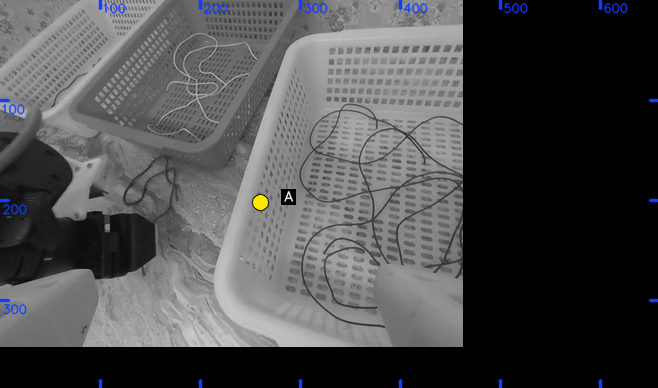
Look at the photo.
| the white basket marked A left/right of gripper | right |
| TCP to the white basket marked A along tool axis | 17.3 cm |
